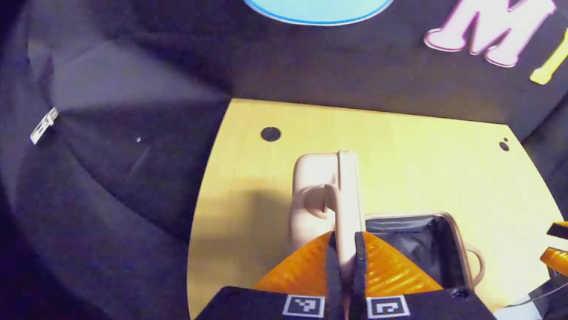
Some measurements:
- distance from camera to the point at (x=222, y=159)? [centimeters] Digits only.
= 55.8
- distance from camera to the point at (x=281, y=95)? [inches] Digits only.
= 24.9
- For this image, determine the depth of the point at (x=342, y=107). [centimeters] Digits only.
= 65.4
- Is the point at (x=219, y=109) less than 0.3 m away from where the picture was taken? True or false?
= False.
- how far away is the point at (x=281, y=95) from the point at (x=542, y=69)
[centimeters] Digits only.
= 82.5
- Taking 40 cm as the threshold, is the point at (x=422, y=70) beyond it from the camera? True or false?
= True.
